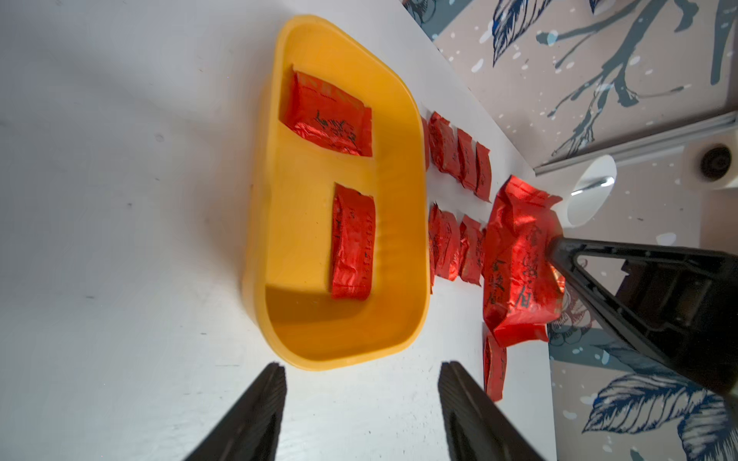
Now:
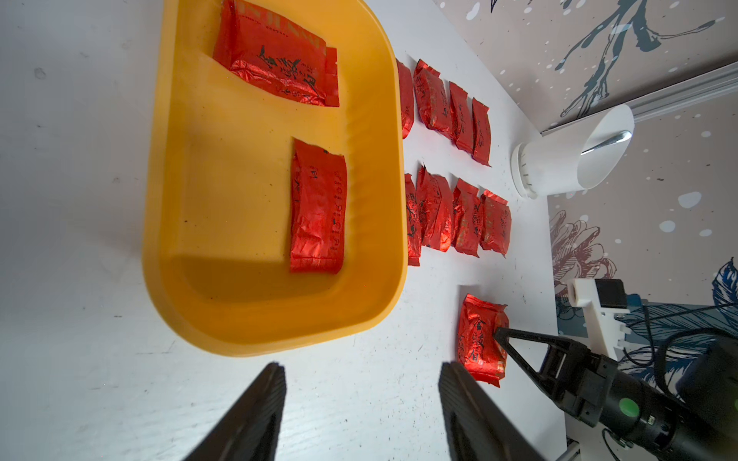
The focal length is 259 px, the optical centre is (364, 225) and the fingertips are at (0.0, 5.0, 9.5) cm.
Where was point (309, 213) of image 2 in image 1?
[347, 248]
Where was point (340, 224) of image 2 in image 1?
[370, 257]
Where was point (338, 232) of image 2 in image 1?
[368, 263]
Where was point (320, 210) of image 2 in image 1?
[356, 245]
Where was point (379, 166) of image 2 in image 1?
[404, 207]
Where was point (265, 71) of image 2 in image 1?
[319, 131]
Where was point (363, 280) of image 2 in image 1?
[388, 307]
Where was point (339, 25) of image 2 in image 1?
[374, 89]
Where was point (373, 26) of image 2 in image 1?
[402, 91]
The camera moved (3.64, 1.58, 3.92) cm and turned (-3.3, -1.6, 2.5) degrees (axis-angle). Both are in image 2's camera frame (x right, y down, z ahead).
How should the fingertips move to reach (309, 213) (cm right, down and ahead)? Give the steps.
In image 1: (347, 248)
Lens distortion: small
Without the rotation = (347, 248) rotated by (3.3, 1.6, -2.5) degrees = (355, 234)
Shift in x = 355 - 309 = 46 px
Pixels from centre = 355 - 364 = -9 px
Depth = (focal length * move right - pixels from centre * move ahead) / shift = (259 * 3.64 - (-9) * 3.92) / 46 = (942.76 - (-35.28)) / 46 = 978.04 / 46 = 21.3 cm
Right of the camera = (x - centre x) * depth / focal length = (309 - 364) * 21.3 / 259 = -4.5 cm
Down from the camera = (y - centre y) * depth / focal length = (213 - 225) * 21.3 / 259 = -1.0 cm
From the fingertips = (right, down, depth) - fingertips = (-4.5, -1.0, 21.3) - (0.0, 5.0, 9.5) = (-4.5, -6.0, 11.8) cm
Is that point where the fingertips would close? no
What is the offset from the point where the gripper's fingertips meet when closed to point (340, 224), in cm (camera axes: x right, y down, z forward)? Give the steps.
In image 1: (370, 257)
Lens distortion: small
Without the rotation = (370, 257) rotated by (3.3, 1.6, -2.5) degrees = (378, 242)
Shift in x = 378 - 340 = 38 px
Pixels from centre = 378 - 364 = 14 px
Depth = (focal length * move right - pixels from centre * move ahead) / shift = (259 * 3.64 - 14 * 3.92) / 38 = (942.76 - 54.88) / 38 = 887.88 / 38 = 23.4 cm
Right of the camera = (x - centre x) * depth / focal length = (340 - 364) * 23.4 / 259 = -2.2 cm
Down from the camera = (y - centre y) * depth / focal length = (224 - 225) * 23.4 / 259 = -0.1 cm
From the fingertips = (right, down, depth) - fingertips = (-2.2, -0.1, 23.4) - (0.0, 5.0, 9.5) = (-2.2, -5.1, 13.9) cm
Is that point where the fingertips would close? no
